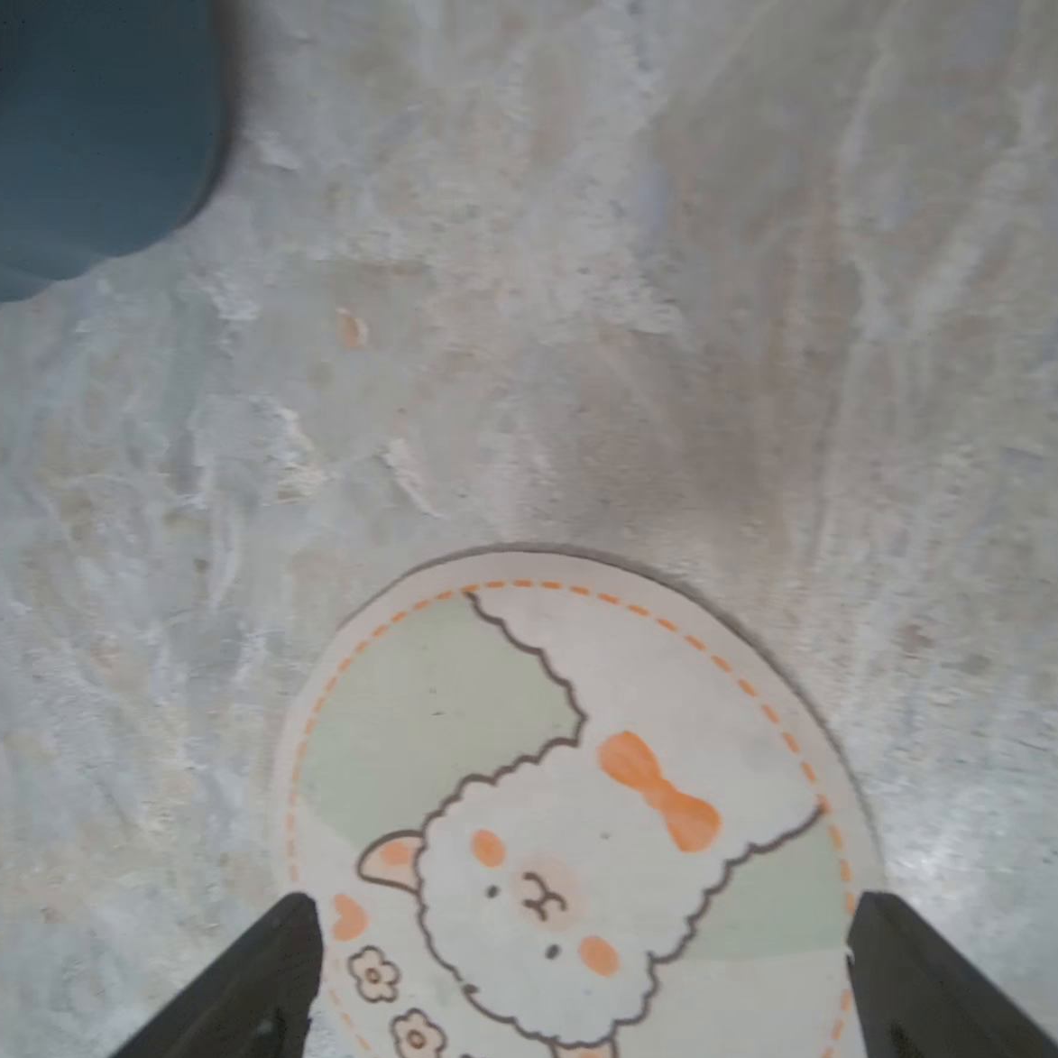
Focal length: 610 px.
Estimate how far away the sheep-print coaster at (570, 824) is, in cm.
18.4
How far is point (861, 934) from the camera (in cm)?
9.0
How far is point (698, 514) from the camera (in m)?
0.15
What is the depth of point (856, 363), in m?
0.14
